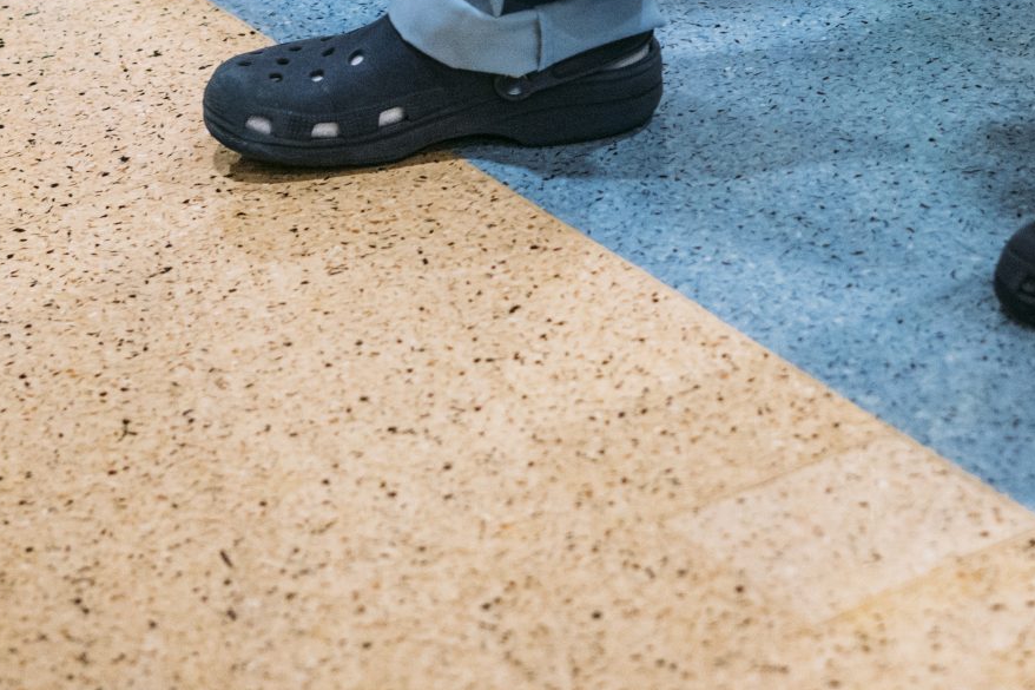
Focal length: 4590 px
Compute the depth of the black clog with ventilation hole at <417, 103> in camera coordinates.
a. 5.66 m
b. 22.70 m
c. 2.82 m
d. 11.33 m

c.

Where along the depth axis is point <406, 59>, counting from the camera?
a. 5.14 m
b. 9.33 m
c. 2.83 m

c.

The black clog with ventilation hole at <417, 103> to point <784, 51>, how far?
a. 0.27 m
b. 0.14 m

a.

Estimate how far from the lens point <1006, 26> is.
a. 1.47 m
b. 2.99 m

b.

